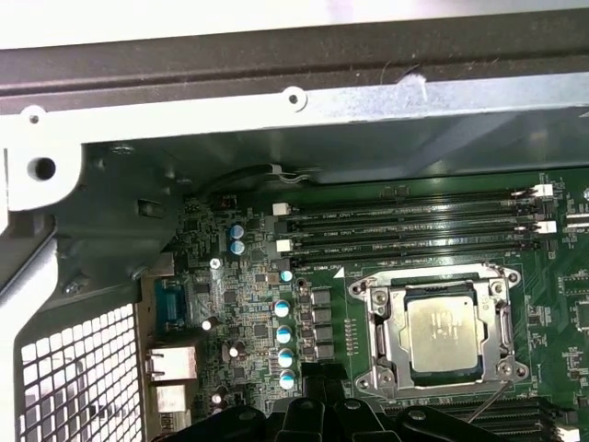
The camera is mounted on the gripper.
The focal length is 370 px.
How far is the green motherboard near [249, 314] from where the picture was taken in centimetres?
21.6 cm
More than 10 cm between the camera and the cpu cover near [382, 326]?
Yes
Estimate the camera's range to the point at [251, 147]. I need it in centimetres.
13.8 cm
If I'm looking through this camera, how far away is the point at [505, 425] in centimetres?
21.0 cm
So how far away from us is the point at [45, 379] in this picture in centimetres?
11.5 cm
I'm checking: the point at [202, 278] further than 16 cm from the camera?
Yes
